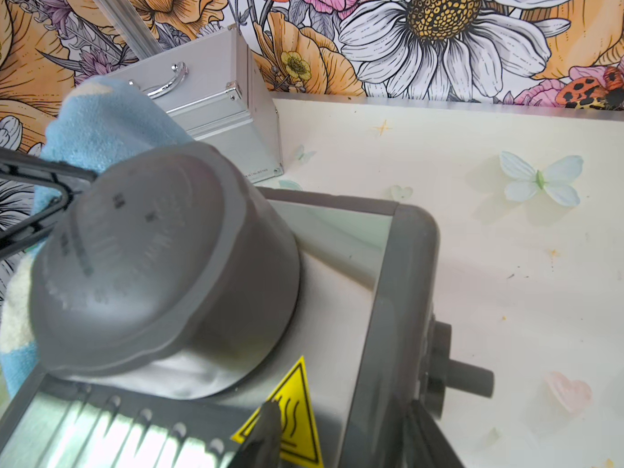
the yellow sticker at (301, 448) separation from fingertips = 1.5 centimetres.
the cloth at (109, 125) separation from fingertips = 17.1 centimetres.
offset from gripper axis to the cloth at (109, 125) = 12.1 centimetres left, 6.9 centimetres up.
